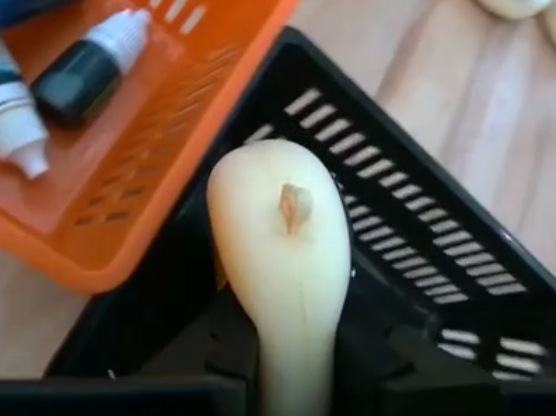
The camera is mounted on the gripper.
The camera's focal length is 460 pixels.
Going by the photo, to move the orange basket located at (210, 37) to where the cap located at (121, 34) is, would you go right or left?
Left.
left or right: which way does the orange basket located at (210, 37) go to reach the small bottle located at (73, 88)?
Left.
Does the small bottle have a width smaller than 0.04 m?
Yes.
